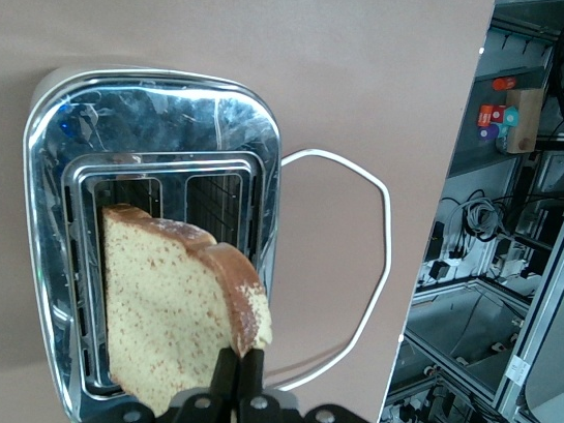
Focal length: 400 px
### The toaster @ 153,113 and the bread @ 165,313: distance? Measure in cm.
About 10.8 cm.

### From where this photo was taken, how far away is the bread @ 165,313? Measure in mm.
About 186 mm.

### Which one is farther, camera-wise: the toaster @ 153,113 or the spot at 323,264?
The spot at 323,264.

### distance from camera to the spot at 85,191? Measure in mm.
About 213 mm.

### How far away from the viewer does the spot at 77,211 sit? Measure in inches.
About 8.4 in.

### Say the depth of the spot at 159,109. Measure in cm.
About 21.9 cm.

